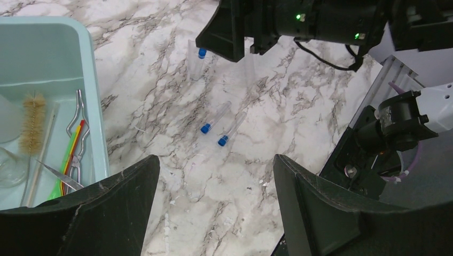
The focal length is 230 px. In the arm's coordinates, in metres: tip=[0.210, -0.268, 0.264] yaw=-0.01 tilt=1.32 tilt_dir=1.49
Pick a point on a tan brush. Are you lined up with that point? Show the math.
Tan brush: pixel (30, 140)
Where the gripper would land if it went straight down: (184, 206)
Offset right in the image ≈ -0.229 m
Offset up in the image ≈ 0.085 m
Image right, in the arm's axes = (cos(yaw), sin(yaw)) = (cos(-0.01), sin(-0.01)) = (1.000, -0.010)
Image up, in the arm's axes = (-sin(yaw), cos(yaw)) = (0.010, 1.000)
Move = offset right * image right + offset up * image up = -0.229 * (1.000, -0.010) + 0.085 * (0.010, 1.000) = (-0.228, 0.087) m
New position = tip + move = (0.210, -0.268) + (-0.228, 0.087) = (-0.018, -0.181) m
Length of the move = sqrt((-0.228)^2 + 0.087^2) = 0.244 m
Lined up (within 0.02 m)? 0.244 >= 0.02, so no
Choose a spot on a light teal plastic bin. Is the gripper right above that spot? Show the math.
Light teal plastic bin: pixel (47, 66)
Where the gripper would land if it went straight down: (184, 206)
Offset right in the image ≈ -0.210 m
Offset up in the image ≈ 0.173 m
Image right, in the arm's axes = (cos(yaw), sin(yaw)) = (cos(-0.01), sin(-0.01)) = (1.000, -0.010)
Image up, in the arm's axes = (-sin(yaw), cos(yaw)) = (0.010, 1.000)
Move = offset right * image right + offset up * image up = -0.210 * (1.000, -0.010) + 0.173 * (0.010, 1.000) = (-0.208, 0.175) m
New position = tip + move = (0.210, -0.268) + (-0.208, 0.175) = (0.002, -0.093) m
Length of the move = sqrt((-0.208)^2 + 0.175^2) = 0.272 m
Lined up (within 0.02 m)? 0.272 >= 0.02, so no
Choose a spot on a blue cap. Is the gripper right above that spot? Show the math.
Blue cap: pixel (222, 141)
Where the gripper would land if it went straight down: (184, 206)
Offset right in the image ≈ 0.059 m
Offset up in the image ≈ 0.112 m
Image right, in the arm's axes = (cos(yaw), sin(yaw)) = (cos(-0.01), sin(-0.01)) = (1.000, -0.010)
Image up, in the arm's axes = (-sin(yaw), cos(yaw)) = (0.010, 1.000)
Move = offset right * image right + offset up * image up = 0.059 * (1.000, -0.010) + 0.112 * (0.010, 1.000) = (0.060, 0.111) m
New position = tip + move = (0.210, -0.268) + (0.060, 0.111) = (0.270, -0.157) m
Length of the move = sqrt(0.060^2 + 0.111^2) = 0.126 m
Lined up (within 0.02 m)? 0.126 >= 0.02, so no
